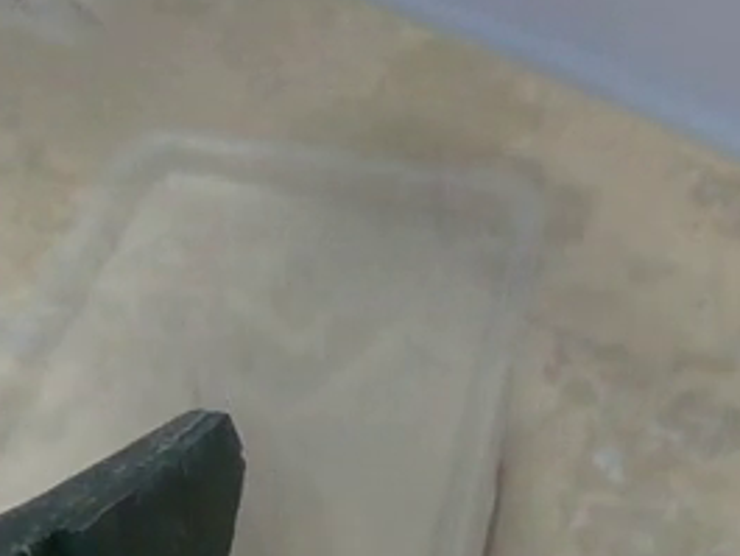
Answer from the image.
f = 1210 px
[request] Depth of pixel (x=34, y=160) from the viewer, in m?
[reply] 0.737
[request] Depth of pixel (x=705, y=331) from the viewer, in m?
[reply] 0.627
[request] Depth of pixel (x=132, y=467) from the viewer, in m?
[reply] 0.127
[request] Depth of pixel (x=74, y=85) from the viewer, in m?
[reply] 0.784
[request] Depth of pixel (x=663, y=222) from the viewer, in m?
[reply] 0.686
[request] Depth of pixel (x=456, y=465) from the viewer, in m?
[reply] 0.577
